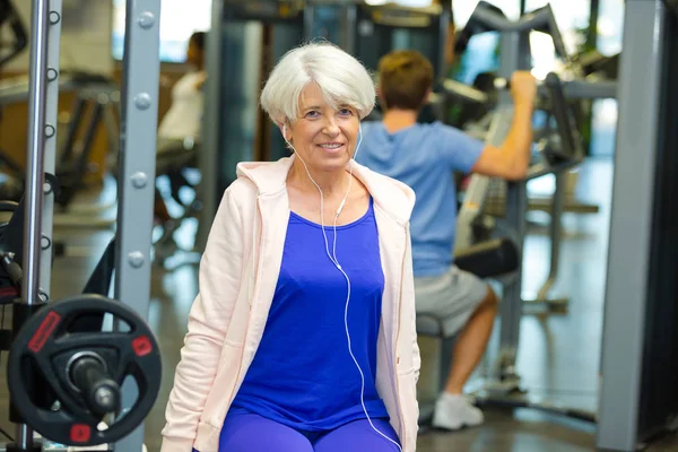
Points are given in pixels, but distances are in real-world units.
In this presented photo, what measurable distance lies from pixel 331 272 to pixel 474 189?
2.95 m

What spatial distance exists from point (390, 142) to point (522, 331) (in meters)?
2.91

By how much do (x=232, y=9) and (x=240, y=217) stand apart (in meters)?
7.45

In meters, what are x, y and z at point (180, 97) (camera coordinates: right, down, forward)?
(-1.04, -0.84, 10.73)

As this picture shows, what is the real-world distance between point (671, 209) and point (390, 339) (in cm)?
231

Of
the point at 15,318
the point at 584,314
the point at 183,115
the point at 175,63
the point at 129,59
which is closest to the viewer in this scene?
the point at 15,318

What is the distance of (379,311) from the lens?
325cm

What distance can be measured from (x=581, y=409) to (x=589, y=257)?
6.75 metres

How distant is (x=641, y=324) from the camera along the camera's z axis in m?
5.03

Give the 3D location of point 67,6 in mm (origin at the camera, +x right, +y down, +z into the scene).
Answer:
(-2929, -2368, 17588)

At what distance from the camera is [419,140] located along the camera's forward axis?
17.2 ft

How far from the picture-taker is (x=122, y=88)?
3225 millimetres

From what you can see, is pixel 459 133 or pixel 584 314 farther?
pixel 584 314

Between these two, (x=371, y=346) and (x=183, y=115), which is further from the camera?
(x=183, y=115)

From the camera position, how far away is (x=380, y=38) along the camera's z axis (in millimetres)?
11677

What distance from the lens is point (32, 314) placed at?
257 cm

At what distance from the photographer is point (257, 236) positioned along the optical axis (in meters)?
3.14

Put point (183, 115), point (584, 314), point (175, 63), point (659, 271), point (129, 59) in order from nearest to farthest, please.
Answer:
point (129, 59) → point (659, 271) → point (584, 314) → point (183, 115) → point (175, 63)

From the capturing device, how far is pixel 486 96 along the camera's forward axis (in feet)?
22.5

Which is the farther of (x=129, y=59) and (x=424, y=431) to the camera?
(x=424, y=431)

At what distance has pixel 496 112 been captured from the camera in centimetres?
593

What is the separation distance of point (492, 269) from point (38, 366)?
3.28m

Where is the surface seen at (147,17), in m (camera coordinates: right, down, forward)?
(-0.37, -0.41, 3.18)
